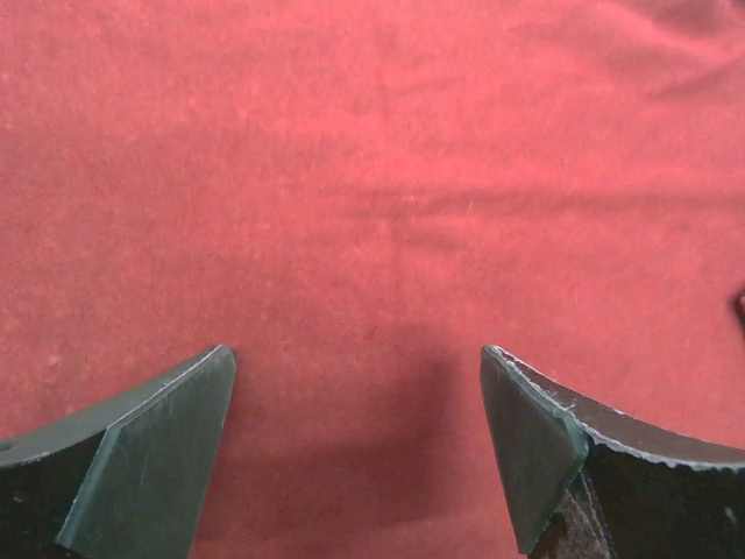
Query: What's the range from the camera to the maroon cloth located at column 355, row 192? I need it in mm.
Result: 173
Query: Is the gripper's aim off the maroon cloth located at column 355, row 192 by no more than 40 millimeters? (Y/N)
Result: Y
